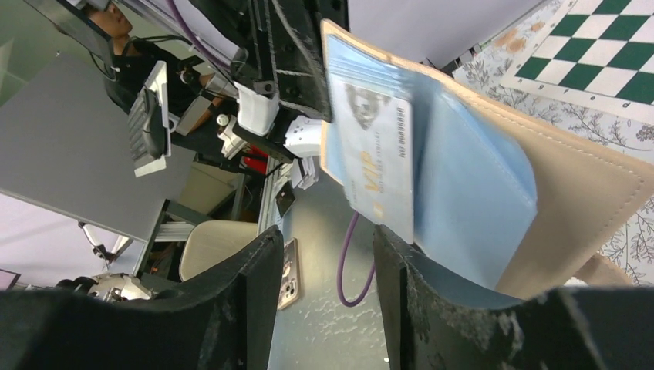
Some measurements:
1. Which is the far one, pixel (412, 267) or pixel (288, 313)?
Pixel (288, 313)
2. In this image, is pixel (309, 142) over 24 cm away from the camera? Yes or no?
Yes
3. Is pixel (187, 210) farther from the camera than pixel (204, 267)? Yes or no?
Yes
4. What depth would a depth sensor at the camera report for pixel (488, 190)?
About 11.5 cm
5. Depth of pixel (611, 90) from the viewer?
About 39.4 cm
